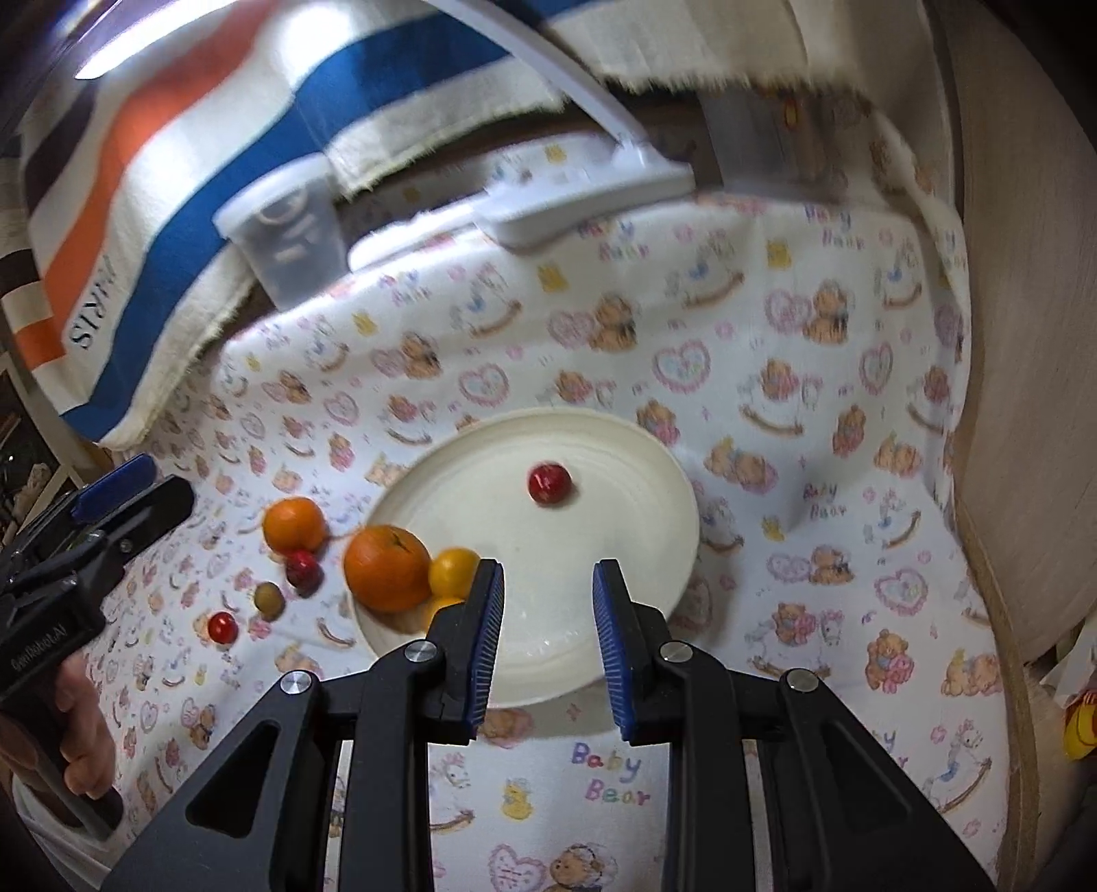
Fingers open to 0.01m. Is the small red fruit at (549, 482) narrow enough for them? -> no
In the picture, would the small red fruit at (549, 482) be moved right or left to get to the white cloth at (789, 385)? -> right
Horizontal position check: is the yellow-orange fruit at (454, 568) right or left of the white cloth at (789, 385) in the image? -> left
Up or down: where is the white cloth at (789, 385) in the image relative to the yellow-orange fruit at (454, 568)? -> up
